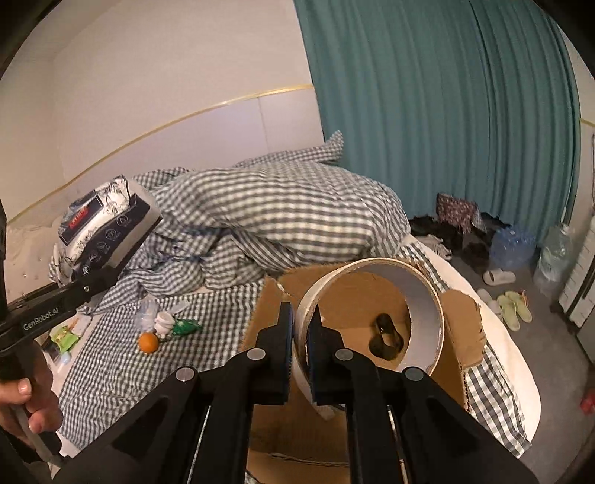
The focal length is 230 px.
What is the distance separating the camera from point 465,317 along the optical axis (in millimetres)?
195

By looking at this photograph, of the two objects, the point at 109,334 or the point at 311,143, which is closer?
the point at 109,334

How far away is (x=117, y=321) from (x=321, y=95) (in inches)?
59.03

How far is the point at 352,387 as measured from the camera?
63 millimetres

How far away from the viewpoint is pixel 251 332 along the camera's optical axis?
28.6 cm

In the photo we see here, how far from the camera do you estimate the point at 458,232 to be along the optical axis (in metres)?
1.39

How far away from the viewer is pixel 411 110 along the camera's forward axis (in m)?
1.25

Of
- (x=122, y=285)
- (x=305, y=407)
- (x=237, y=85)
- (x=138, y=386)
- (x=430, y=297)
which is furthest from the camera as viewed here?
(x=237, y=85)

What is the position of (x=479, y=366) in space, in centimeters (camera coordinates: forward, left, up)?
(24.8, -29.4, -18.9)

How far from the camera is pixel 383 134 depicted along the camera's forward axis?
1326mm

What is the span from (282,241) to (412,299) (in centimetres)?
28.1

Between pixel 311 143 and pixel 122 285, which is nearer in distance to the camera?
pixel 122 285

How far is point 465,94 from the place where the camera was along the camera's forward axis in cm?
112.5

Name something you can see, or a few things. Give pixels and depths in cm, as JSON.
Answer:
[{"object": "orange", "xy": [147, 341], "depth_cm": 44.3}, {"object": "bed", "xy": [122, 357], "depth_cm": 43.1}, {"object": "tape roll", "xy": [376, 316], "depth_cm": 39.4}]

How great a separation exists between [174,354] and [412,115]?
181.7cm

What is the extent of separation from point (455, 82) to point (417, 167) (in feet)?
2.74

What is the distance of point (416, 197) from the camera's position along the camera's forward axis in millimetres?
1628

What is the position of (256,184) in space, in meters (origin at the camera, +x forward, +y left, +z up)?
(0.426, 0.079, 0.126)
